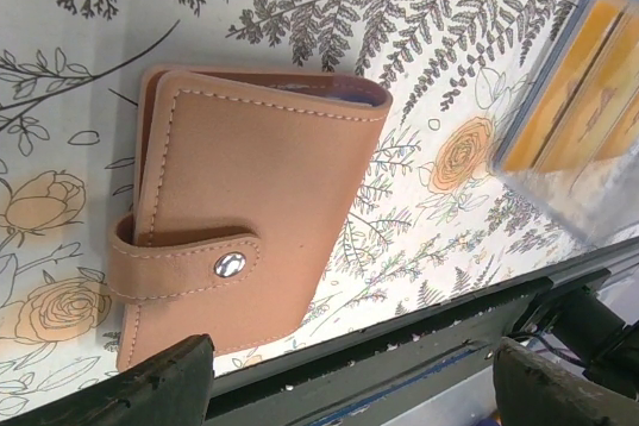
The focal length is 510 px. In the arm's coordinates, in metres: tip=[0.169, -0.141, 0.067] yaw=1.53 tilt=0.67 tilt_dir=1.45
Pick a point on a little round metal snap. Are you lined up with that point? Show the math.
Little round metal snap: pixel (229, 265)
Where the gripper would land, going straight down: (270, 257)
Error right in the picture ≈ -0.015 m
Error up in the picture ≈ 0.009 m
Picture right, in the arm's axes = (cos(yaw), sin(yaw)) = (cos(1.53), sin(1.53)) = (0.041, 0.999)
Picture up, in the arm's axes = (-sin(yaw), cos(yaw)) = (-0.999, 0.041)
Move = error right × picture right + error up × picture up = -0.015 × (0.041, 0.999) + 0.009 × (-0.999, 0.041) = (-0.010, -0.015) m
Goal = tip + move = (0.169, -0.141) + (-0.010, -0.015) = (0.159, -0.156) m
Length of the move = √((-0.010)² + (-0.015)²) = 0.018 m
Lined up (within 0.02 m)? 0.018 < 0.02, so yes
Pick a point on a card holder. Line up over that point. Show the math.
Card holder: pixel (257, 138)
Where the gripper would land, going straight down: (270, 257)
Error right in the picture ≈ 0.003 m
Error up in the picture ≈ 0.046 m
Picture right, in the arm's axes = (cos(yaw), sin(yaw)) = (cos(1.53), sin(1.53)) = (0.041, 0.999)
Picture up, in the arm's axes = (-sin(yaw), cos(yaw)) = (-0.999, 0.041)
Move = error right × picture right + error up × picture up = 0.003 × (0.041, 0.999) + 0.046 × (-0.999, 0.041) = (-0.046, 0.005) m
Goal = tip + move = (0.169, -0.141) + (-0.046, 0.005) = (0.123, -0.136) m
Length of the move = √((-0.046)² + 0.005²) = 0.046 m
Already lined up (within 0.02 m)? 0.046 ≥ 0.02, so no
